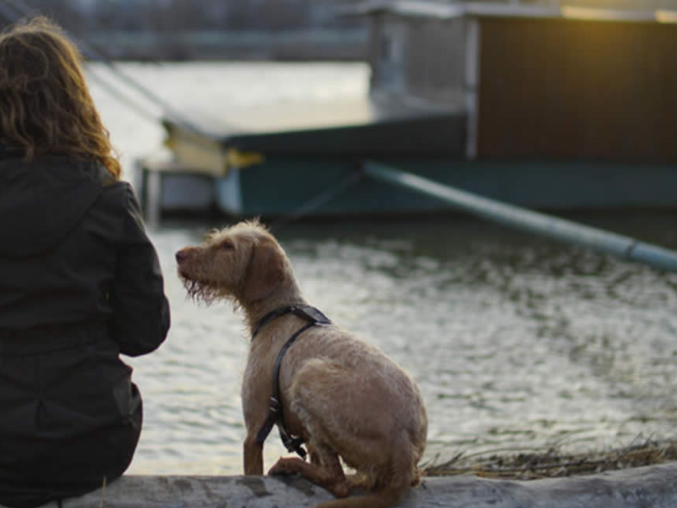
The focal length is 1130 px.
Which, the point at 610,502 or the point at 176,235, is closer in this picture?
the point at 610,502

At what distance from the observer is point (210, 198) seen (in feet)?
49.3

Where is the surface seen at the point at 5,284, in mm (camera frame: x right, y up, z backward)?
(-985, -91, -3295)

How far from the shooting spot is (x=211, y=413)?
6.93m

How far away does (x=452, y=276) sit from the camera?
11473mm

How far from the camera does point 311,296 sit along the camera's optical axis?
410 inches

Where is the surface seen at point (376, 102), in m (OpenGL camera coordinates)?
(0.58, 2.31, -17.39)

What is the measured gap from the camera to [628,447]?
5.63 m

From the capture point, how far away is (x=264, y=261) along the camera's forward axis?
4.16 m

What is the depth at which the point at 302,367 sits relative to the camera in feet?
12.4

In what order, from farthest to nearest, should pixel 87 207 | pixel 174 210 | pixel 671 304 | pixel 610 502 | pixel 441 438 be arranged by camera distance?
pixel 174 210 > pixel 671 304 > pixel 441 438 > pixel 610 502 > pixel 87 207

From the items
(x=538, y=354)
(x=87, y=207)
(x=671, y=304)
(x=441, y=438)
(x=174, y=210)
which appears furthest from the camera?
(x=174, y=210)

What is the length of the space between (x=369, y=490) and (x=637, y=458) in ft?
6.35

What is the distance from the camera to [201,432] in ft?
21.5

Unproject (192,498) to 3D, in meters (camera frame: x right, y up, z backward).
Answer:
(-0.48, -0.80, -3.68)

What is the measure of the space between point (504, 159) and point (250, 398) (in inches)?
433

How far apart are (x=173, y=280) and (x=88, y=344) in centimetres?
787

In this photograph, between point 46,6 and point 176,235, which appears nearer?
point 46,6

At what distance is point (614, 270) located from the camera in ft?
38.9

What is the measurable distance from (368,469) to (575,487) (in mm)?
805

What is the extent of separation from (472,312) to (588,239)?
1181mm

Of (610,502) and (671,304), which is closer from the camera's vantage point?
(610,502)

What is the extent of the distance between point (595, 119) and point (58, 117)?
1217 centimetres
